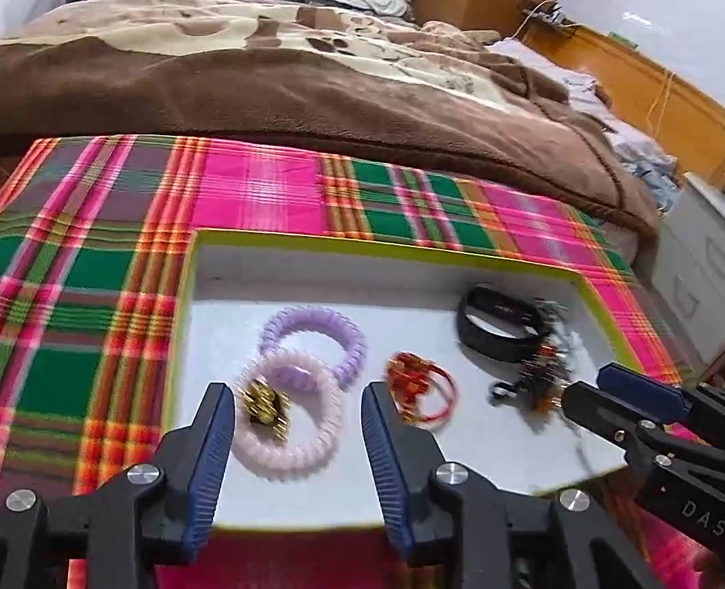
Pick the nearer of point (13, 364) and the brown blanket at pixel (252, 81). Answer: Point (13, 364)
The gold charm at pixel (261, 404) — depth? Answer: 16.5 cm
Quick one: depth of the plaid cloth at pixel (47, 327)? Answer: 17.0 cm
